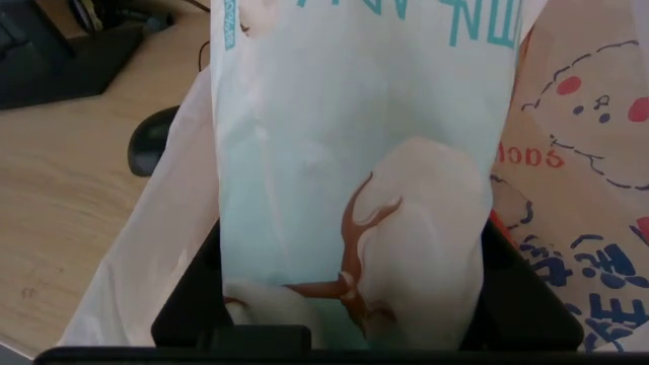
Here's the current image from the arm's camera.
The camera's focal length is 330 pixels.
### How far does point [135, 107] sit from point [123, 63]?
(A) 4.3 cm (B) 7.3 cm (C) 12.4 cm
C

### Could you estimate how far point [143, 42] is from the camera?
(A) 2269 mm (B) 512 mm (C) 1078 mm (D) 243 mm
B

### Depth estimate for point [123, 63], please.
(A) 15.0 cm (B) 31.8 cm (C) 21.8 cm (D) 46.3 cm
D

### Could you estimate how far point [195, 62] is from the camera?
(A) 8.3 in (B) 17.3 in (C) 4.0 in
B

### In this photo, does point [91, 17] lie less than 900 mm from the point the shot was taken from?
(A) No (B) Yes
B

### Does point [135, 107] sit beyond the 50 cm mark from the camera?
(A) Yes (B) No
B

